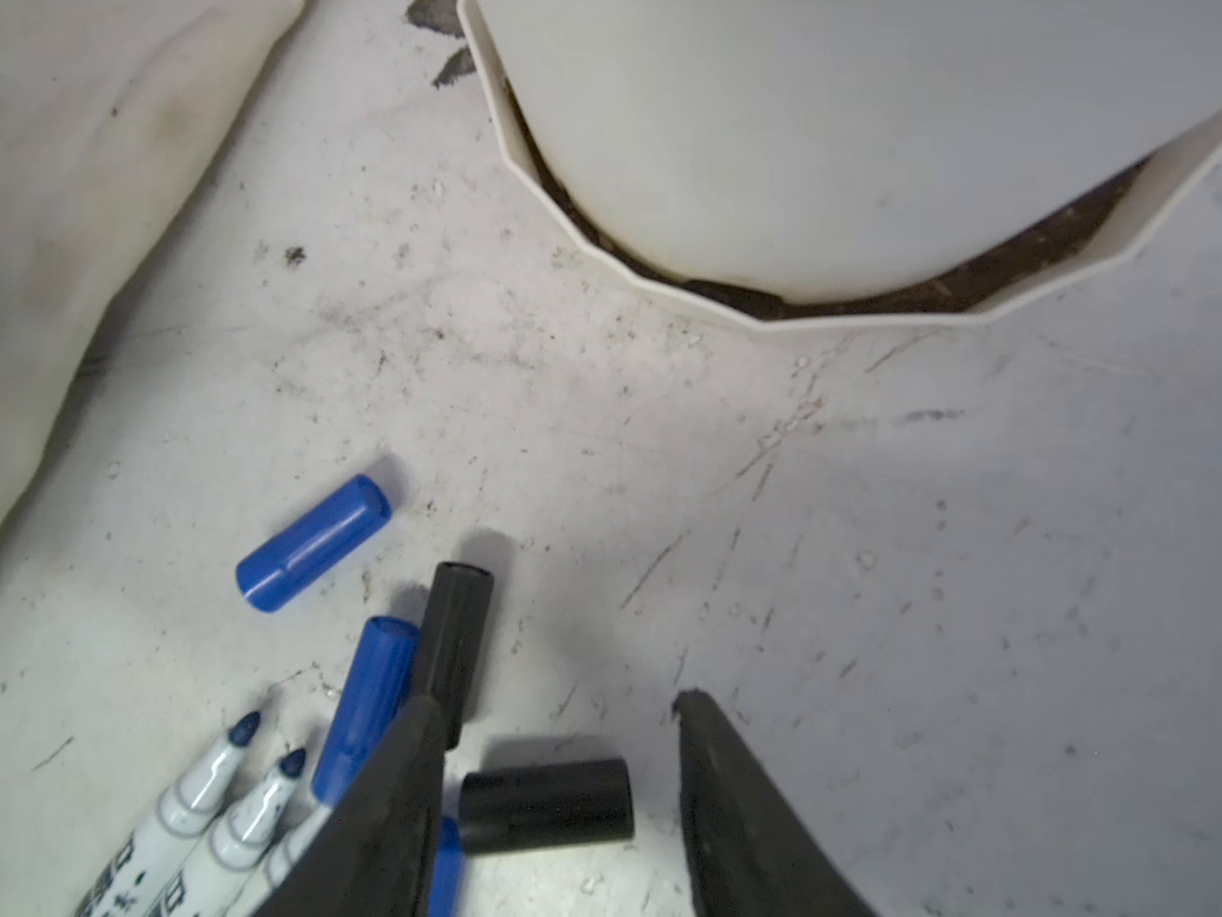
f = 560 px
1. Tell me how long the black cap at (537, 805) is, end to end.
About 1.4 inches
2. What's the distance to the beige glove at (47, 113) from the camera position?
About 6.0 inches
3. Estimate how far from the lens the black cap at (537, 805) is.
About 4.3 inches
